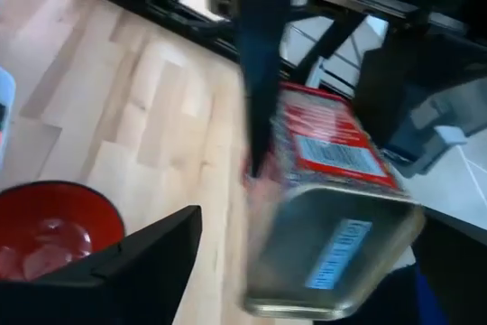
gripper lateral delta to the red bowl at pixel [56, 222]	left: 21.9 cm
viewer distance to the red bowl	27.2 cm
